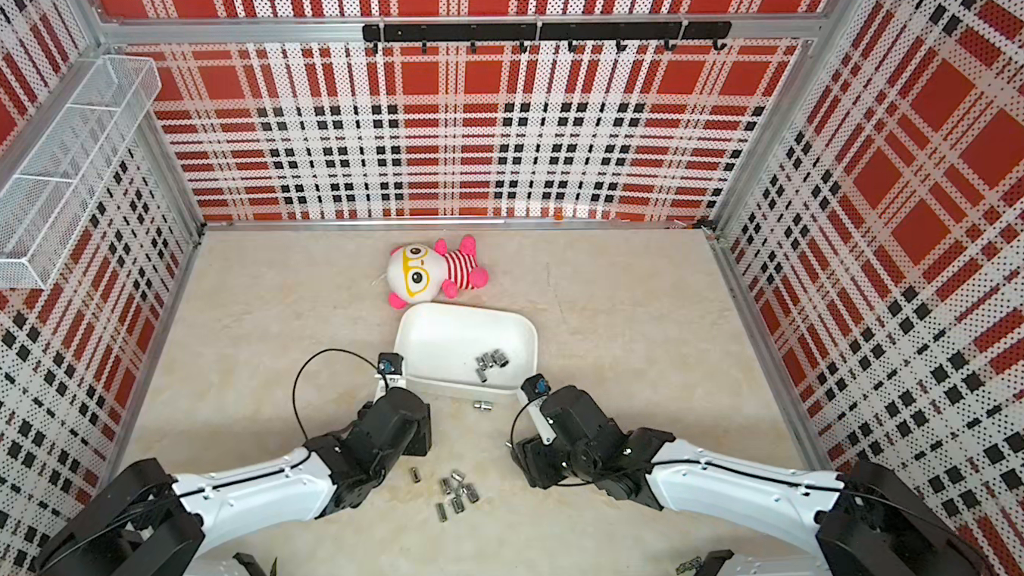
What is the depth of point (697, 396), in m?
0.97
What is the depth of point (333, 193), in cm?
124.6
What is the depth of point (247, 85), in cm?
101.7
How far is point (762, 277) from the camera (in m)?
1.14
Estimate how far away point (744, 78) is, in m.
1.00
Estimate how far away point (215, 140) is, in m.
1.11
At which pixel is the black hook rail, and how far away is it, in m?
(421, 34), 0.898 m
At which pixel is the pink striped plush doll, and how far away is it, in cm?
(416, 273), 105.3 cm
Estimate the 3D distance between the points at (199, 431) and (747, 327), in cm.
103.3
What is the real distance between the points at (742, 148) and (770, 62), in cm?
18.8
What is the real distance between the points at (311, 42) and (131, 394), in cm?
71.7
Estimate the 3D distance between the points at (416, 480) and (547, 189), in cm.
69.7
